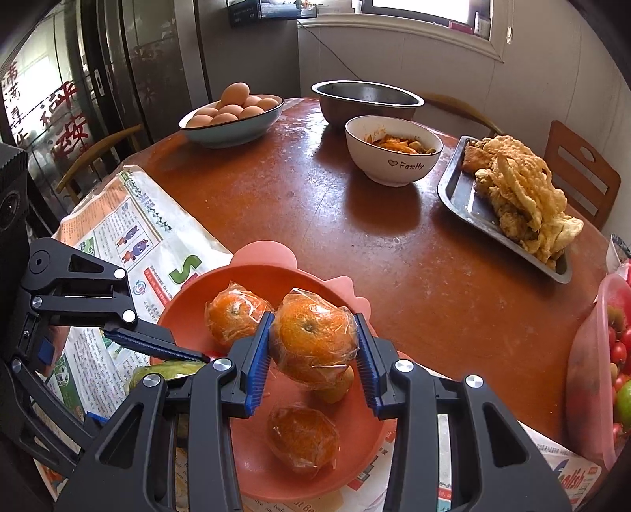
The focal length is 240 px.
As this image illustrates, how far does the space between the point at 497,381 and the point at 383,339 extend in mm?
129

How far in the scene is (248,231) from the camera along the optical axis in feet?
0.732

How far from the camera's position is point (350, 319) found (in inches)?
4.06

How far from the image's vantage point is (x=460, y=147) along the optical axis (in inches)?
12.28

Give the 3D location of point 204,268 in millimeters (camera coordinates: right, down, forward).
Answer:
(-90, 7, 189)

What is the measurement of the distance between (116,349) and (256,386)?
0.160m

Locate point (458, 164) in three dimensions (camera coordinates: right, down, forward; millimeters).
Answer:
(210, -138, 281)

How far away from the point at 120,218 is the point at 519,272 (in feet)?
1.591

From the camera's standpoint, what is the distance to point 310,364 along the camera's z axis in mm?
88

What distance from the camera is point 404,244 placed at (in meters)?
0.210

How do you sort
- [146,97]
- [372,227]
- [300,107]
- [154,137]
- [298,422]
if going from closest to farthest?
1. [298,422]
2. [372,227]
3. [300,107]
4. [146,97]
5. [154,137]

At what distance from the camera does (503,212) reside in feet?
0.705

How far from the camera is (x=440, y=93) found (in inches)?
28.70

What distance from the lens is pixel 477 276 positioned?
186 mm

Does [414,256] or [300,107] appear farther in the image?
[300,107]

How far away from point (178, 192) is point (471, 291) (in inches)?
13.68

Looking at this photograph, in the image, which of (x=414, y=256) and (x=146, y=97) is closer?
(x=414, y=256)
